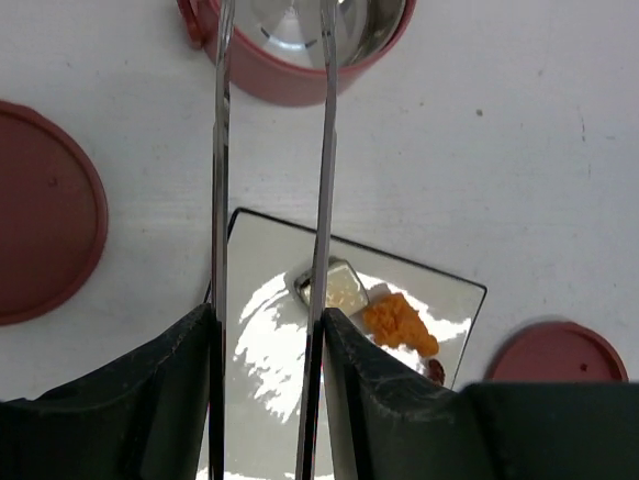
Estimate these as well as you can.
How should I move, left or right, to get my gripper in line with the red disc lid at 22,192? Left.
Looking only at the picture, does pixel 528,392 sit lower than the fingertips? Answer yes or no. Yes.
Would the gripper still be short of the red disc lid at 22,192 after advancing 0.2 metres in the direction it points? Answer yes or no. No.
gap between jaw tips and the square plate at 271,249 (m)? 0.167 metres.
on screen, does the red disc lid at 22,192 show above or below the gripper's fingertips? Above.
